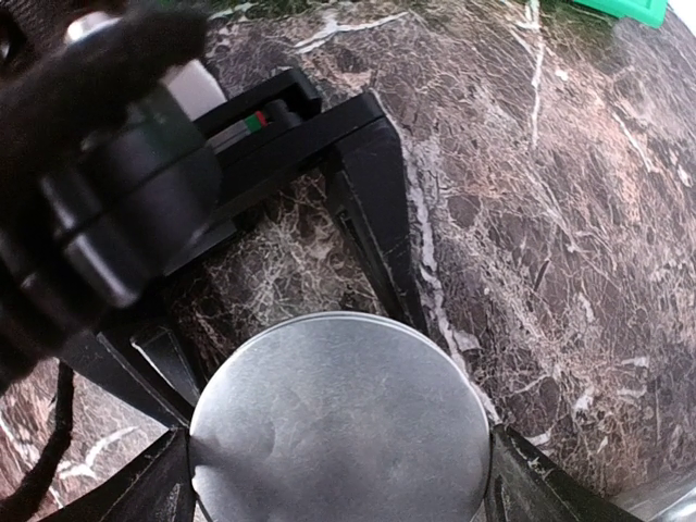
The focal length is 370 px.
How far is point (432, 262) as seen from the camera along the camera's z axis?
0.528 feet

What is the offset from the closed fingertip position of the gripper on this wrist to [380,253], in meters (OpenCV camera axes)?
(0.012, -0.054, 0.018)

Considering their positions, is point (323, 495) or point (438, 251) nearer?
point (323, 495)

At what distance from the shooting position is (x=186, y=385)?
0.447 feet

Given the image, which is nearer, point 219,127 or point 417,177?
point 219,127

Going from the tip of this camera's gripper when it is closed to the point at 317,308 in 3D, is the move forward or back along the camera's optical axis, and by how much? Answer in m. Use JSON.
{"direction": "forward", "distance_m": 0.065}

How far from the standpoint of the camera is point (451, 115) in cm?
17.2

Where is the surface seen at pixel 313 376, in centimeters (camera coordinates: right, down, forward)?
(-0.6, 2.8, 8.9)

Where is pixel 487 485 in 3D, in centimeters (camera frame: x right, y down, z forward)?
(4.2, 6.2, 8.5)

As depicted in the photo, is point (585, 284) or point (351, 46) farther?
point (351, 46)

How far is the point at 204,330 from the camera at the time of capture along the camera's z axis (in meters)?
0.158

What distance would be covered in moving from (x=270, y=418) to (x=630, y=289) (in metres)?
0.189

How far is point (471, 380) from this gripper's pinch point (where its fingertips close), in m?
0.084

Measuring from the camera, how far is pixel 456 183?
0.167 m

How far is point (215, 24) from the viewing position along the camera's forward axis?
0.606ft

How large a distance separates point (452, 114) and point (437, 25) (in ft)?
0.210

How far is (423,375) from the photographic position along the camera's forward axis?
0.293ft

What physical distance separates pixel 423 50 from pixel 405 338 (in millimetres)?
164

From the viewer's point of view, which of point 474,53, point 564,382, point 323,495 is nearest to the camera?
point 323,495

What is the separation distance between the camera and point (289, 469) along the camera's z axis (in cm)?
8.5

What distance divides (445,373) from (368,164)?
59 millimetres

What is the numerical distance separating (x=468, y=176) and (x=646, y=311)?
128mm

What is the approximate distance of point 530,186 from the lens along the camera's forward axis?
166 mm

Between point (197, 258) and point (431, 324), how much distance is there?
0.106 meters

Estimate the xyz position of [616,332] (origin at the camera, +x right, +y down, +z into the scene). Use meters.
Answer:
(0.145, 0.037, 0.154)

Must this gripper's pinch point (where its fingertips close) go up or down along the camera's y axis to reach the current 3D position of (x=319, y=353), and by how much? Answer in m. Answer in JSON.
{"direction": "up", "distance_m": 0.029}

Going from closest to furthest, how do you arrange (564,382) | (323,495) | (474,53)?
1. (323,495)
2. (564,382)
3. (474,53)
